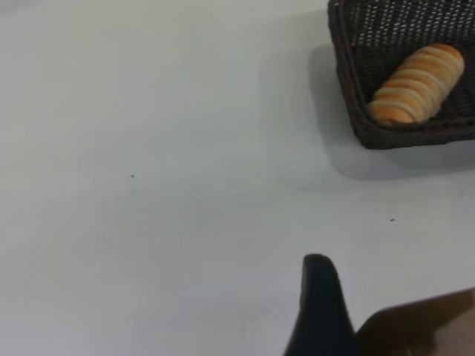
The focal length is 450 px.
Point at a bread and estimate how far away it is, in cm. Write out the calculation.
Position in the image: (416, 82)
Endpoints: (398, 68), (440, 107)
Size in pixels = sqrt((440 - 398)^2 + (107 - 68)^2) = 57 px
Actual size ≈ 6.4 cm
Distance from the camera = focal length * actual size / size in pixels = 450 * 6.4 / 57 = 50.5 cm
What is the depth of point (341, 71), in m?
0.49
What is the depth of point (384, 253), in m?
0.49
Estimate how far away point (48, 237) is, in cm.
50.2
